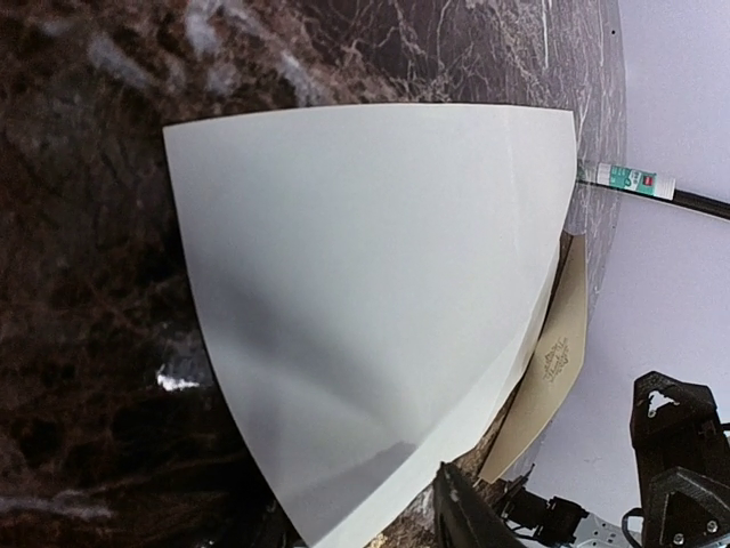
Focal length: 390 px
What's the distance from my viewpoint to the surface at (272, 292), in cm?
About 7.6 centimeters from the camera.

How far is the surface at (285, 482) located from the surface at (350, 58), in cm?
About 10.4 centimeters.

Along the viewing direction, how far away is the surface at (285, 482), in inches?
Looks like 3.7 inches.

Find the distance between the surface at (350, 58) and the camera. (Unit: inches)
2.9 inches or so.

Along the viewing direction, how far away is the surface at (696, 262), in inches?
26.9 inches from the camera.

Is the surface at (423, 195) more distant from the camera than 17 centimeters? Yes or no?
No.

